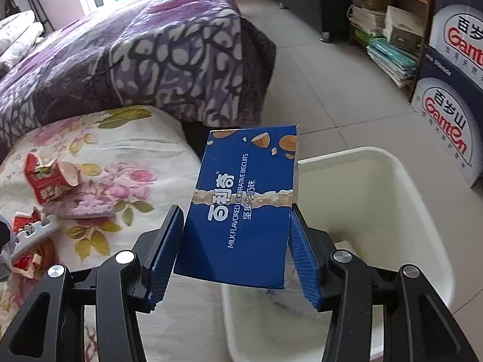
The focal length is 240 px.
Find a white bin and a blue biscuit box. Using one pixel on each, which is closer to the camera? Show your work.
White bin: pixel (396, 215), depth ~ 24.6 cm
Blue biscuit box: pixel (245, 205), depth ~ 11.4 cm
Compare the depths: 11.4 < 24.6
Closer: blue biscuit box
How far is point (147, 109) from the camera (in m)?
0.433
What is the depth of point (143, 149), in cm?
34.8
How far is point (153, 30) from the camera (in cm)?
44.5
